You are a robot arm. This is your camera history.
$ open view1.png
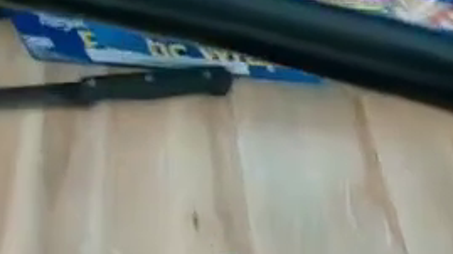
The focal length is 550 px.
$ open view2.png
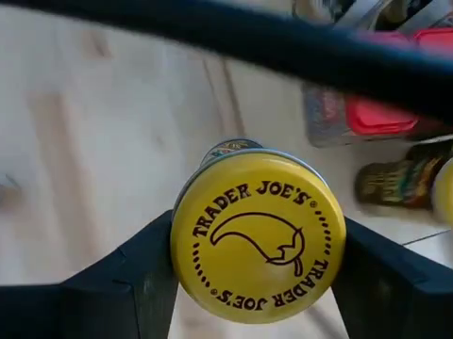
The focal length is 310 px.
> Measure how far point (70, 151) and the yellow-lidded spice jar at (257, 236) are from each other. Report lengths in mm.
About 271mm.
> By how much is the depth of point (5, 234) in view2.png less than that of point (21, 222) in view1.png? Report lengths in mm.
70mm.
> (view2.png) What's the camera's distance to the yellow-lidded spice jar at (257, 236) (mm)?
About 81mm.
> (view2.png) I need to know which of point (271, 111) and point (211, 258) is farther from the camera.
Point (271, 111).
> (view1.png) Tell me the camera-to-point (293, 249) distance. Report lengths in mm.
About 310mm.
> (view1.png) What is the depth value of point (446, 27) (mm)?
About 328mm.
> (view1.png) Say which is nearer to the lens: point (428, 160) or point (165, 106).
Point (428, 160).
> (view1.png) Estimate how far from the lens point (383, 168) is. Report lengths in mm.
About 337mm.
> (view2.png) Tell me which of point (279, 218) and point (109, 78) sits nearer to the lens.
Point (279, 218).
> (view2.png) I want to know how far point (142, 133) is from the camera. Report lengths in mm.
About 306mm.
